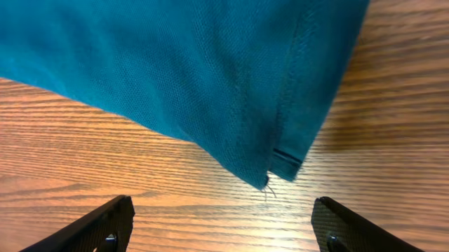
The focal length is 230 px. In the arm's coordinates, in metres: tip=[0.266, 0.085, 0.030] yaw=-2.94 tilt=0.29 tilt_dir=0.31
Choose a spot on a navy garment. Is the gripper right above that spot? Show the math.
Navy garment: pixel (217, 70)
Where the gripper would land: (236, 172)
Offset right in the picture ≈ -0.012 m
Offset up in the picture ≈ 0.049 m
Picture right, in the arm's axes = (cos(yaw), sin(yaw)) = (cos(-2.94), sin(-2.94)) = (-0.980, -0.200)
Picture up, in the arm's axes = (-sin(yaw), cos(yaw)) = (0.200, -0.980)
Move = offset right · picture right + offset up · picture up = -0.012 · (-0.980, -0.200) + 0.049 · (0.200, -0.980) = (0.022, -0.046) m
Goal = tip + move = (0.266, 0.085) + (0.022, -0.046) = (0.288, 0.039) m
Length of the move = √(0.022² + (-0.046)²) = 0.051 m
Lined up (within 0.02 m)? 0.051 ≥ 0.02, so no
